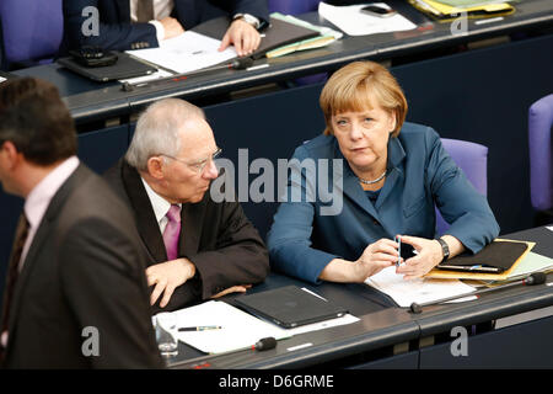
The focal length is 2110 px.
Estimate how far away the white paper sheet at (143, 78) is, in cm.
796.1
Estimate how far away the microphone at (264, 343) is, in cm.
523.4
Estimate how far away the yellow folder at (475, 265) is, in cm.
608.6
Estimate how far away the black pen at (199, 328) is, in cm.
550.0
